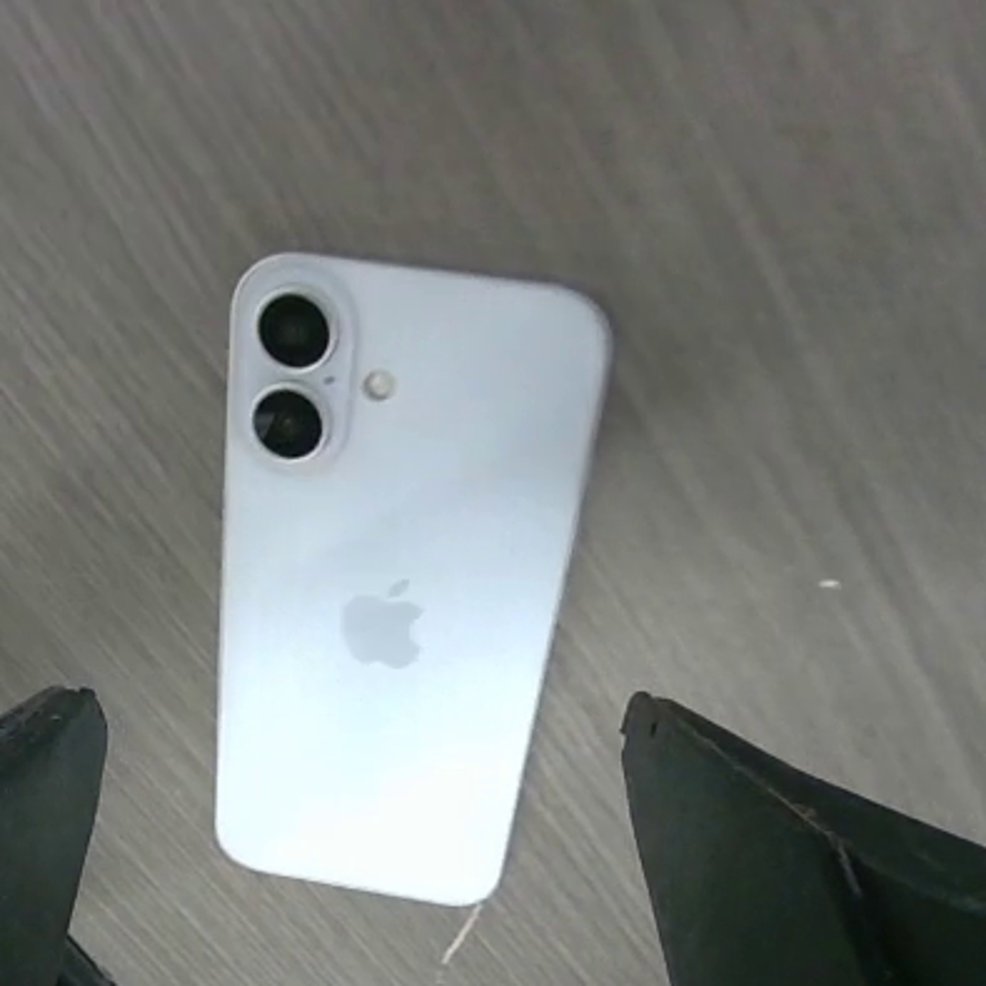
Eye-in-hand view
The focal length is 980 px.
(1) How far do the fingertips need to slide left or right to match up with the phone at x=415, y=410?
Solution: Right by 1.0 cm.
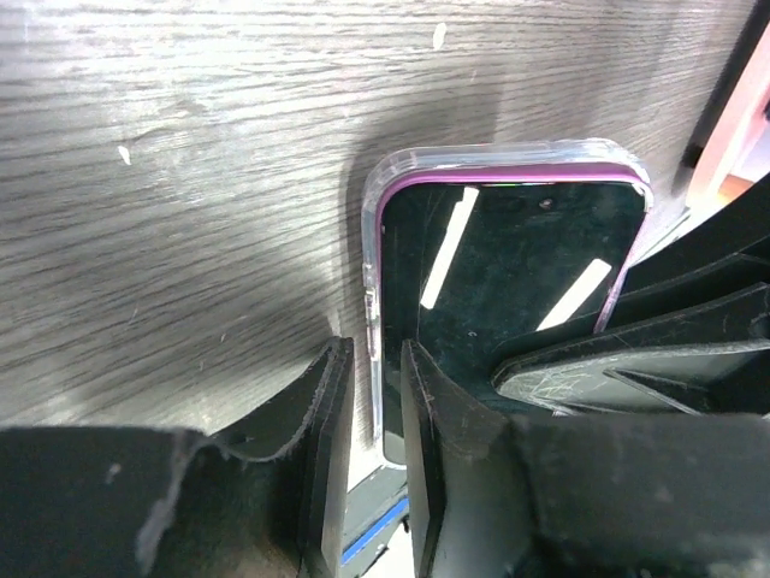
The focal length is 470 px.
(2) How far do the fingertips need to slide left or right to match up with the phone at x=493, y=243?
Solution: Right by 3.3 cm.
